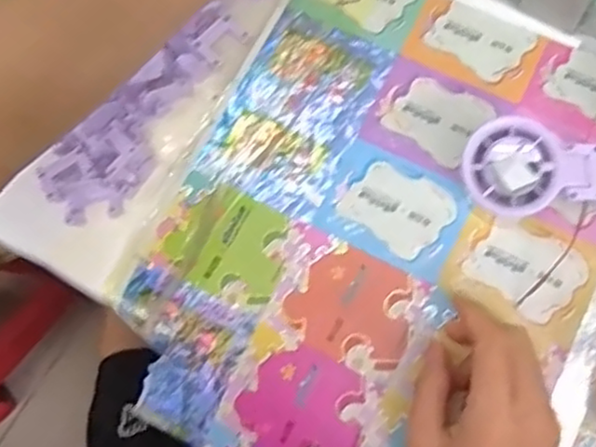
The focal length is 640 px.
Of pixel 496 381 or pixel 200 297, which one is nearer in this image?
pixel 496 381

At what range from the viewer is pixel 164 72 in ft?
1.54

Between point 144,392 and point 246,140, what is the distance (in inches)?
6.80

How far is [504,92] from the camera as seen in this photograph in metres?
0.41

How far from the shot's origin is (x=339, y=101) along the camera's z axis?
441mm

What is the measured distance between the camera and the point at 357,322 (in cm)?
41.7

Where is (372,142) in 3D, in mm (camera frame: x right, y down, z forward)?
(51, -56, 431)

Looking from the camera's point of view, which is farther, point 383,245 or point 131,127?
point 131,127

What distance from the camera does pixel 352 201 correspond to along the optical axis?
430 millimetres

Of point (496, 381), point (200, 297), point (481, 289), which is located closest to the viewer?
point (496, 381)

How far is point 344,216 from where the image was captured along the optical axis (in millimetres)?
431

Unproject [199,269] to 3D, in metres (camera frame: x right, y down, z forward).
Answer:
(-0.059, 0.027, 0.451)

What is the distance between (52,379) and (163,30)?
1028 millimetres

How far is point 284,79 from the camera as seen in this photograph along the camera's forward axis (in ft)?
1.49

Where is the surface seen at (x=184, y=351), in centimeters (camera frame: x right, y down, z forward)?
(-6.6, 7.8, 45.0)

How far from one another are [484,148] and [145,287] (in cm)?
24.0

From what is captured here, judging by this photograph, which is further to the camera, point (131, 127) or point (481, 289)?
point (131, 127)

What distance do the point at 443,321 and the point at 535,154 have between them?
0.12m

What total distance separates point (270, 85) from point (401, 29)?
3.93 inches

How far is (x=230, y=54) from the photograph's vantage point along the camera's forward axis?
467 mm

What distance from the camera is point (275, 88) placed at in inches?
17.85

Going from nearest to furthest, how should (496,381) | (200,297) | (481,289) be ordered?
(496,381) < (481,289) < (200,297)

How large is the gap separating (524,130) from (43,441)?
1152 mm
